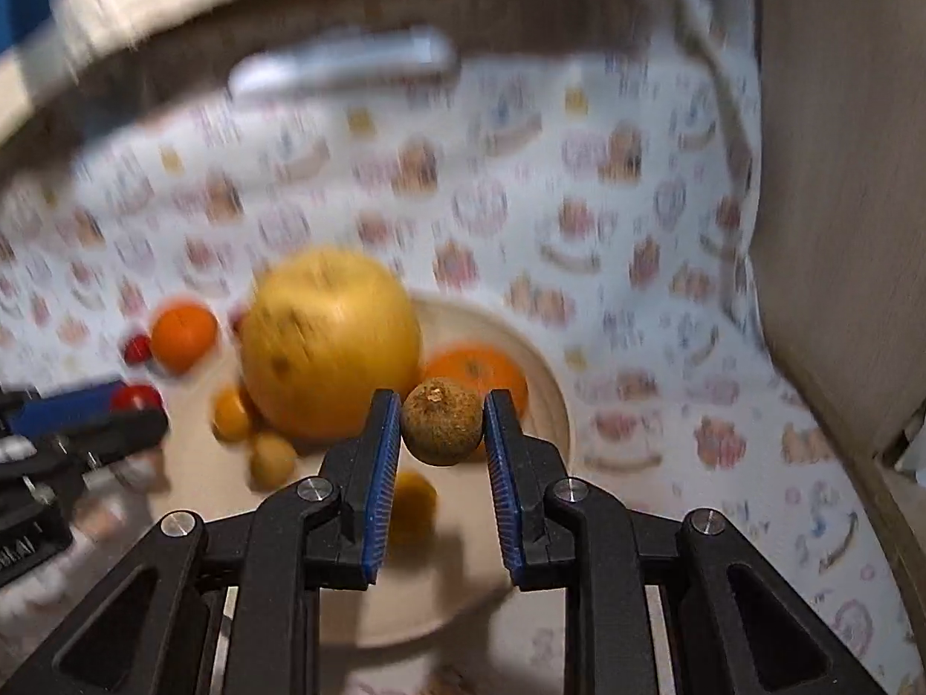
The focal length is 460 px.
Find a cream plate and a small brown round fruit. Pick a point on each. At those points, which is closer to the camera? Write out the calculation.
Cream plate: at (423, 589), depth ≈ 14.3 cm
Small brown round fruit: at (443, 412), depth ≈ 11.4 cm
Depths: 11.4 < 14.3
Closer: small brown round fruit
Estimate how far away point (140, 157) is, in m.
0.252
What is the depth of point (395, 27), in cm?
32.3
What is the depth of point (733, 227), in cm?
27.6
